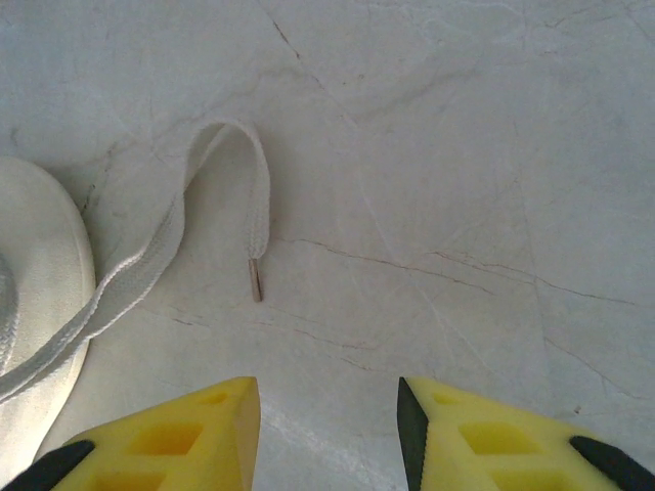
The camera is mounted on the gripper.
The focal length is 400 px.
From the viewpoint of this photo, the spot at (444,256) is 12.6cm away.
The image puts the spot at (40,217) at a depth of 14.9cm.
The actual distance between the spot at (149,168) and the spot at (444,256) is close to 12.0cm.
Of the spot at (149,168) and the spot at (611,430), the one with the larger depth is the spot at (149,168).
Straight-line distance, the spot at (598,400) to the spot at (503,143): 7.8cm.
The distance from the camera to the spot at (503,143) is 11.8cm.
The spot at (406,306) has a depth from the camera of 13.0cm.
